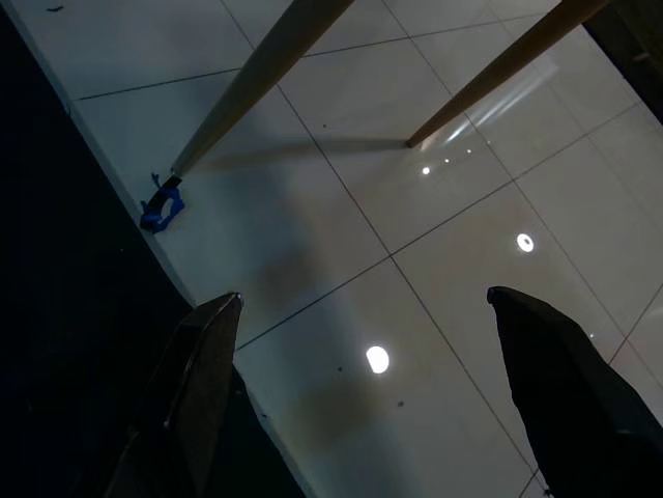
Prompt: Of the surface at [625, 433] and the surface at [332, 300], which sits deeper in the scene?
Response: The surface at [332, 300].

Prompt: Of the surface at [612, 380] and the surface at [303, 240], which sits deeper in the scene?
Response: The surface at [303, 240].

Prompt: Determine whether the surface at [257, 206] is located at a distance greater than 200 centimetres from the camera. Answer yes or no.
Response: no

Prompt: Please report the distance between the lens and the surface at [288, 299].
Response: Looks like 82.4 centimetres.

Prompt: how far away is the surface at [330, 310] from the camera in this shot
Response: About 84.6 centimetres.

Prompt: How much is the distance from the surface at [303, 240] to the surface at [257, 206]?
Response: It comes to 11.5 centimetres.

